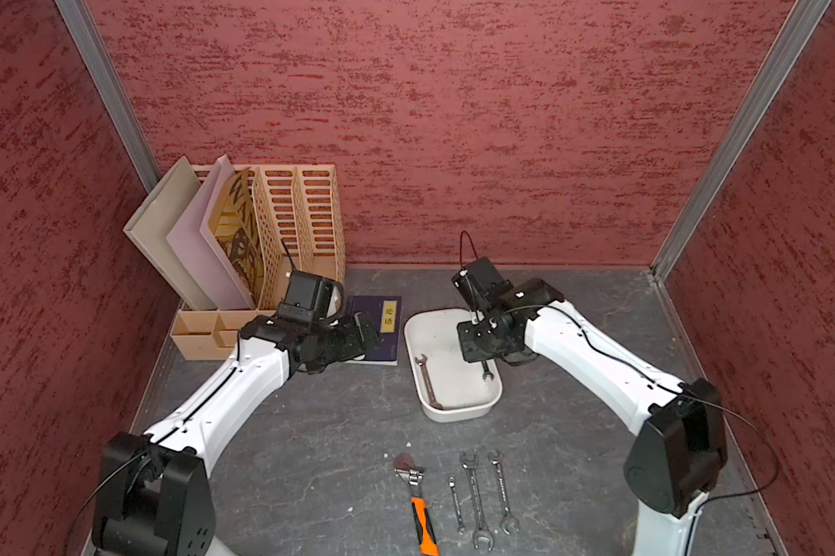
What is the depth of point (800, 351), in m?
0.839
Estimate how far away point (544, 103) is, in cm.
93.6
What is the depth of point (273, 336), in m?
0.609
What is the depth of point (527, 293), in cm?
63.2
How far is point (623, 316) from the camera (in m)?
1.145
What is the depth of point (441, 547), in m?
0.820
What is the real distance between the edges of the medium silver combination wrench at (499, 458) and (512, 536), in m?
0.135
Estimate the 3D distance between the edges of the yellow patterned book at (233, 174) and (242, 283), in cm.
22.6
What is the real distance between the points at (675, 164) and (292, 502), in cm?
103.1
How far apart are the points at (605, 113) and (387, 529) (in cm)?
87.7
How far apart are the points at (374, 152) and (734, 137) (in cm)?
71.5
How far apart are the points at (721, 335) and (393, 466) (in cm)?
75.4
